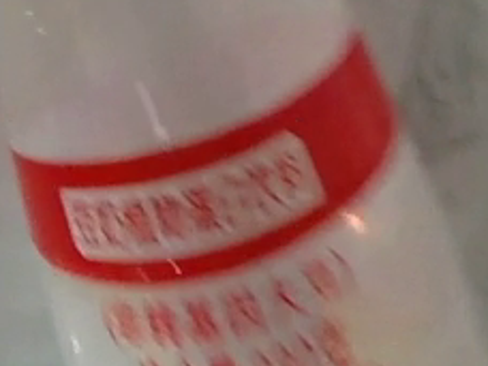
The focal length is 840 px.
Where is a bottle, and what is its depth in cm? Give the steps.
Pixel: (264, 309)
Edge pixels: (18, 169), (375, 71)
Apparent span = sqrt((375 - 18)^2 + (169 - 71)^2) = 370 px
Actual span ≈ 4.0 cm
Depth = focal length * actual span / apparent span = 840 * 4.0 / 370 = 9.1 cm
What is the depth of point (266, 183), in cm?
8.2
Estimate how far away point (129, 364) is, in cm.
9.0
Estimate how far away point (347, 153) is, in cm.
8.6
